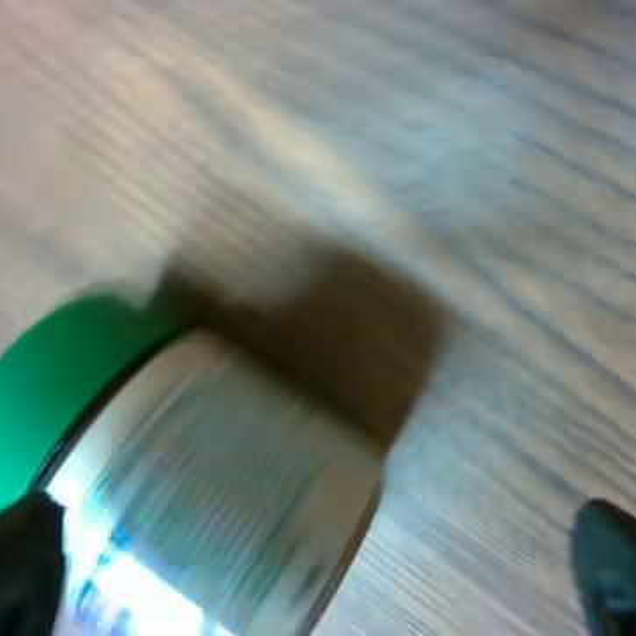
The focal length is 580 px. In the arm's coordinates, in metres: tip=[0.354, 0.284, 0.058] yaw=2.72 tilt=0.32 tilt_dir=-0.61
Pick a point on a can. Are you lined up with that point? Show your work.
Can: pixel (209, 477)
Spot straight below the gripper: (406, 366)
Error right in the picture ~ -0.029 m
Error up in the picture ~ -0.004 m
Picture right, in the arm's axes = (cos(yaw), sin(yaw)) = (cos(2.72), sin(2.72)) = (-0.912, 0.409)
Picture up, in the arm's axes = (-sin(yaw), cos(yaw)) = (-0.409, -0.912)
Move = error right * picture right + error up * picture up = -0.029 * (-0.912, 0.409) + (-0.004) * (-0.409, -0.912) = (0.028, -0.008) m
Target = tip + move = (0.354, 0.284) + (0.028, -0.008) = (0.382, 0.276) m
Distance to move = sqrt(0.028**2 + (-0.008)**2) = 0.029 m
Lined up (within 0.02 m)? 0.029 >= 0.02, so no
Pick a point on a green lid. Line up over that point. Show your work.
Green lid: pixel (57, 368)
Spot straight below the gripper: (406, 366)
Error right in the picture ~ -0.068 m
Error up in the picture ~ 0.011 m
Picture right, in the arm's axes = (cos(yaw), sin(yaw)) = (cos(2.72), sin(2.72)) = (-0.912, 0.409)
Picture up, in the arm's axes = (-sin(yaw), cos(yaw)) = (-0.409, -0.912)
Move = error right * picture right + error up * picture up = -0.068 * (-0.912, 0.409) + 0.011 * (-0.409, -0.912) = (0.058, -0.038) m
Target = tip + move = (0.354, 0.284) + (0.058, -0.038) = (0.412, 0.246) m
Distance to move = sqrt(0.058**2 + (-0.038)**2) = 0.069 m
Lined up to begin with (within 0.02 m)? 0.069 >= 0.02, so no
